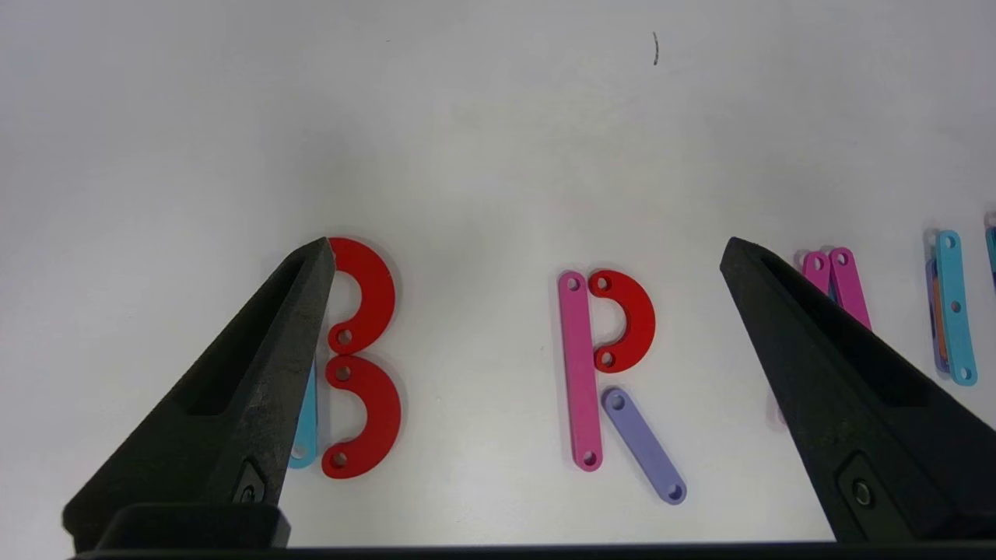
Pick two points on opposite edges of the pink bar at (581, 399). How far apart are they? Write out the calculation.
Physical span ~ 13.2 cm
Edge pixels: (571, 270), (588, 470)
Span in pixels = sqrt((588 - 571)**2 + (470 - 270)**2) = 201 px
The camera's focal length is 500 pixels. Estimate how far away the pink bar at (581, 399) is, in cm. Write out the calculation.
Distance from the camera = focal length * physical span / span in pixels = 500 * 13.2 / 201 = 32.8 cm
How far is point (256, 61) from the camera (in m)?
0.325
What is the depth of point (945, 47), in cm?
43.0
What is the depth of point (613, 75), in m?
0.368
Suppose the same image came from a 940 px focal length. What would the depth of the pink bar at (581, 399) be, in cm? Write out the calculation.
Distance from the camera = focal length * physical span / span in pixels = 940 * 13.2 / 201 = 61.7 cm
